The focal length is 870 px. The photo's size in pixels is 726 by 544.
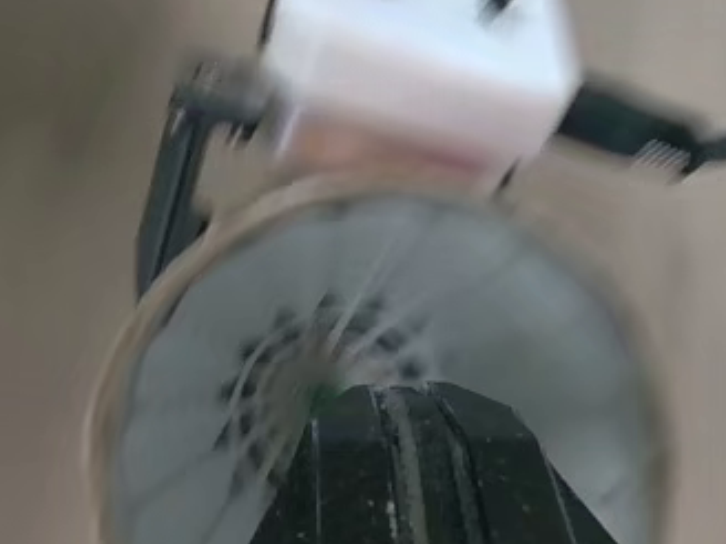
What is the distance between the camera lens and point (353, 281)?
0.120 m

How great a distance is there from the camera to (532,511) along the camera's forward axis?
6.6 centimetres

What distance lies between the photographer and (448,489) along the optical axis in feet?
0.224

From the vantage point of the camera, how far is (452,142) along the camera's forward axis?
156 mm

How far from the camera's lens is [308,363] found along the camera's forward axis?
12.1 cm

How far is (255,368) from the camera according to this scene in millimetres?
118

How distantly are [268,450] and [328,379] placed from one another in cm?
1.3

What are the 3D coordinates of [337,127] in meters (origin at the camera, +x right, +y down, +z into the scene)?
(-0.005, -0.026, 0.156)

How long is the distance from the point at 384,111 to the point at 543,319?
0.055m

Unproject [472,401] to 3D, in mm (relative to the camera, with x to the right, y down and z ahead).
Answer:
(10, 12, 81)

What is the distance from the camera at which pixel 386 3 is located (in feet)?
0.495

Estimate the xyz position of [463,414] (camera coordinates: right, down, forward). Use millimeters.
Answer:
(9, 13, 78)

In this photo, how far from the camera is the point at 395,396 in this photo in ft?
0.267

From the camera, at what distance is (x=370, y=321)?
0.121 metres

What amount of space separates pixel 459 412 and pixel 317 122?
0.292 ft
